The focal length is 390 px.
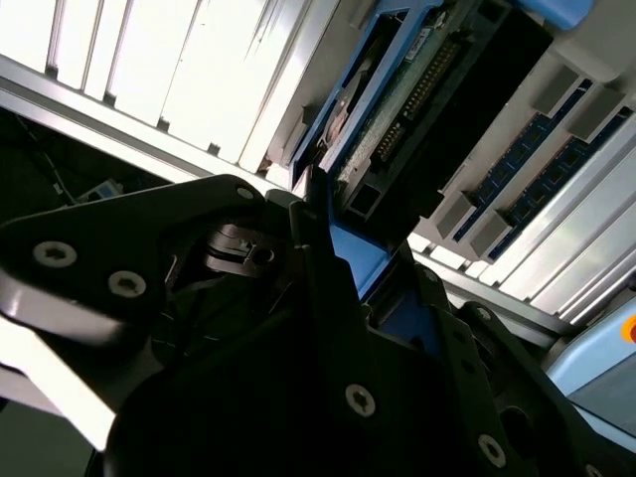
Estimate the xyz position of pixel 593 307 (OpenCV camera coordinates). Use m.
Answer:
(0.272, 0.070, 0.381)

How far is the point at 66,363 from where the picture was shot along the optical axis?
0.062 metres

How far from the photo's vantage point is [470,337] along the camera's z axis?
0.098 metres

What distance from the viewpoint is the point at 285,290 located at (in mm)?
98

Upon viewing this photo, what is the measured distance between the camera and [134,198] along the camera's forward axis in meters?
0.087

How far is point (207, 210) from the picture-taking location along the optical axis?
9.6 cm

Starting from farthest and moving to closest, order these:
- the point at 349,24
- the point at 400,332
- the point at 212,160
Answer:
the point at 212,160
the point at 349,24
the point at 400,332

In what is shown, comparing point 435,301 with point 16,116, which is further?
point 16,116

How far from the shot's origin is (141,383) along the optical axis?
6.2cm

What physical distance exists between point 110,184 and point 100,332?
1315mm

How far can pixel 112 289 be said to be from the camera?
66 mm

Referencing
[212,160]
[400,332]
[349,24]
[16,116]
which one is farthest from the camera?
[16,116]

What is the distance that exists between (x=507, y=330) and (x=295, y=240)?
0.228 ft

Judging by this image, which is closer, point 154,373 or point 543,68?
point 154,373

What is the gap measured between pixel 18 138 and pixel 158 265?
4.569 ft

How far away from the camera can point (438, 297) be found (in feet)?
0.383

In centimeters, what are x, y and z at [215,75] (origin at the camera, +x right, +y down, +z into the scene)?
(-7.1, -11.3, 27.3)

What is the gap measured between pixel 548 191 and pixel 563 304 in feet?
0.502

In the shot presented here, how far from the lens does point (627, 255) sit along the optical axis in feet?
1.153

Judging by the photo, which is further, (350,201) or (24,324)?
(350,201)

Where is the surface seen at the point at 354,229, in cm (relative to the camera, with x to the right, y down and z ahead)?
(1.3, -0.3, 13.1)

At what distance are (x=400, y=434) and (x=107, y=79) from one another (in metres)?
0.298

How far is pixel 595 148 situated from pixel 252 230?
0.878 feet
